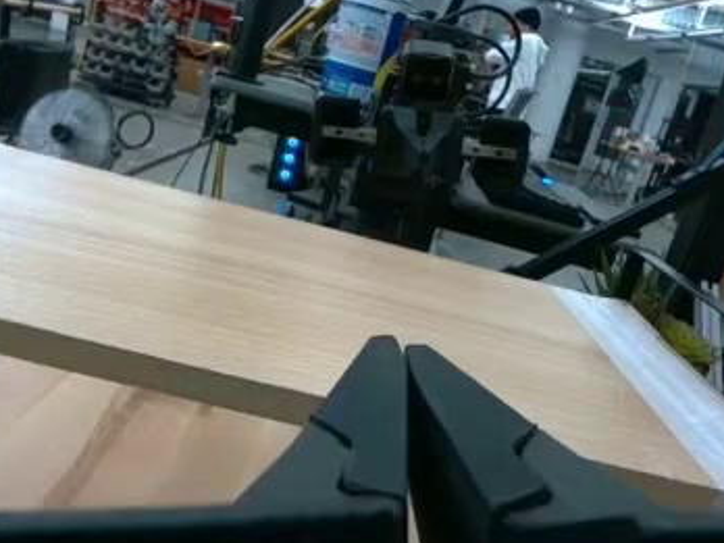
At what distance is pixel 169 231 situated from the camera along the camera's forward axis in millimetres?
315

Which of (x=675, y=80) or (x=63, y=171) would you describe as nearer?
(x=63, y=171)

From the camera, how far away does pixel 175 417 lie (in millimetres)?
418

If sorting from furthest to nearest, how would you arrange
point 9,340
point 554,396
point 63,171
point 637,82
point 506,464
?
point 637,82, point 63,171, point 554,396, point 9,340, point 506,464

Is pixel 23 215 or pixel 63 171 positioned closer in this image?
pixel 23 215

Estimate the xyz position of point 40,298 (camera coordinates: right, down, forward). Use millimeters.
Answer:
(-102, 9, 212)

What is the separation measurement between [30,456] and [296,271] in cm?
18.2

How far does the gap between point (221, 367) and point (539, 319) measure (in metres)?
0.209

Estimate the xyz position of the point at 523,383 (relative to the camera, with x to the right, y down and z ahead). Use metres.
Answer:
(0.063, 0.044, 0.267)

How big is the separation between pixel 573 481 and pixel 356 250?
12.58 inches

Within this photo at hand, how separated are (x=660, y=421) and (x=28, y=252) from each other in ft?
0.846

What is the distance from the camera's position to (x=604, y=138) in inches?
143.49

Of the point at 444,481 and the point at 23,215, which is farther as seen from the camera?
the point at 23,215

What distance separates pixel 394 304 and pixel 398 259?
8.6 cm

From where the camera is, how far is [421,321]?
29.8 centimetres

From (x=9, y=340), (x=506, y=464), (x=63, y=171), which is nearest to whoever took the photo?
(x=506, y=464)

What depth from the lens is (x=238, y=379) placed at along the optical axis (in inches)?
7.95

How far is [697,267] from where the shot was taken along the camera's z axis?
775mm

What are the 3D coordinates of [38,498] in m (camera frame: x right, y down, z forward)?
(-0.161, 0.112, 0.331)

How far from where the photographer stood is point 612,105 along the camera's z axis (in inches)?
142.58

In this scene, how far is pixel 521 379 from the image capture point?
0.896 feet

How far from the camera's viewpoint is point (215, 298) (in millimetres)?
253

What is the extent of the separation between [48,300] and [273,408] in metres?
0.080
